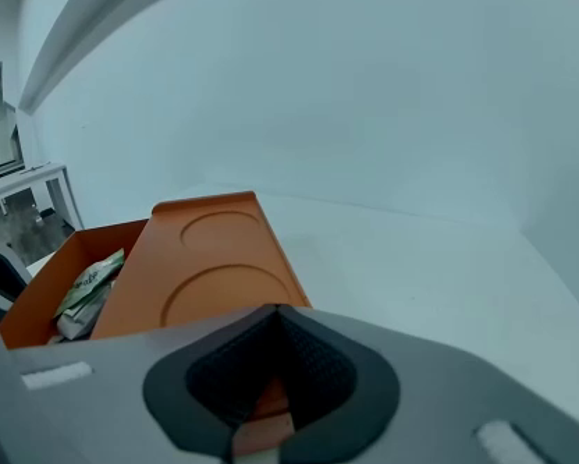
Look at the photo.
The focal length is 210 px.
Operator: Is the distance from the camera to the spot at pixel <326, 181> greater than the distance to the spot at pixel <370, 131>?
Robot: Yes.
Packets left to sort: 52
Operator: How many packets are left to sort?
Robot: There are 52 packets left to sort.
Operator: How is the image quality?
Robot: Slightly soft, with a cool bluish tint
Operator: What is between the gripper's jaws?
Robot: Part of an orange-brown object
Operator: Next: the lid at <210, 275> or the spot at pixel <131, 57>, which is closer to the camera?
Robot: The lid at <210, 275>.
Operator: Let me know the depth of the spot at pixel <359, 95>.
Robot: Approximately 12.9 inches.
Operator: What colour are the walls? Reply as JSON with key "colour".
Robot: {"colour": "white"}
